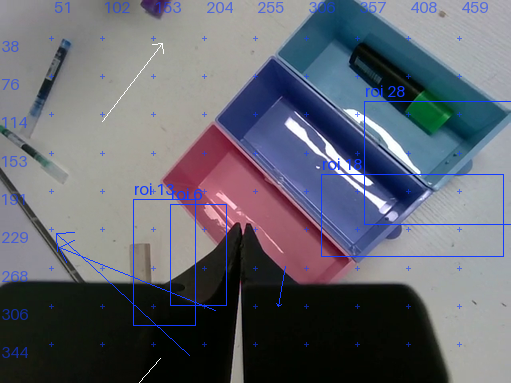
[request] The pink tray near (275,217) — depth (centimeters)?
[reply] 32.1cm
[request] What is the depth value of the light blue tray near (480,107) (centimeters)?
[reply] 23.0cm
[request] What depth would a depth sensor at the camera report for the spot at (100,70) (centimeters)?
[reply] 40.1cm
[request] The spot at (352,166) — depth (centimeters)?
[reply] 30.3cm
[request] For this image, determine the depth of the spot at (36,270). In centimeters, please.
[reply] 40.7cm
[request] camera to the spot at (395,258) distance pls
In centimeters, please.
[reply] 29.1cm
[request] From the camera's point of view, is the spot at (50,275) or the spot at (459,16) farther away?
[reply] The spot at (50,275)
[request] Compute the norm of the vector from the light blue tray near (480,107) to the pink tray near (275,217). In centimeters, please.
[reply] 19.4cm
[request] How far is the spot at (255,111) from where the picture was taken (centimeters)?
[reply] 31.3cm
